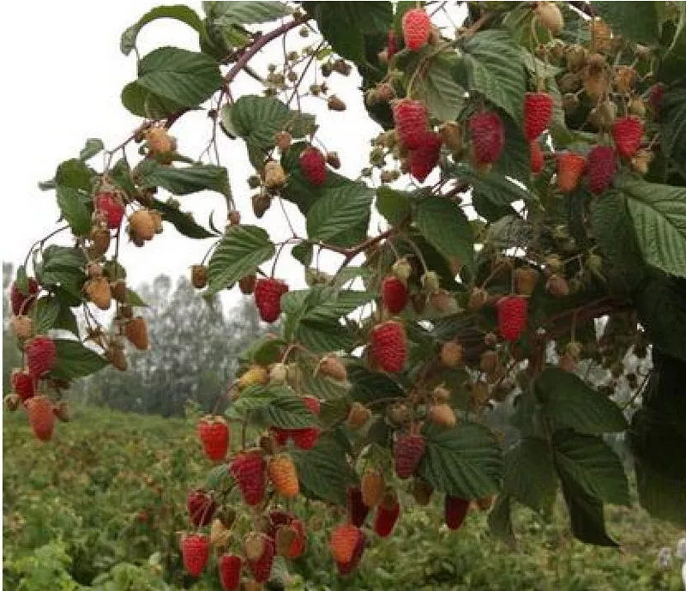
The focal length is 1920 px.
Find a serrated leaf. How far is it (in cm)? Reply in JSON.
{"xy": [577, 404], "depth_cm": 130.8}
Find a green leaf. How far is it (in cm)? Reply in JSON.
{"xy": [496, 69], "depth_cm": 110.0}
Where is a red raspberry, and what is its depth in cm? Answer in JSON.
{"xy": [249, 475], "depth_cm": 114.0}
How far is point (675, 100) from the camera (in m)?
1.24
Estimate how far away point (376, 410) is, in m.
1.28
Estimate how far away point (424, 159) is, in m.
1.14
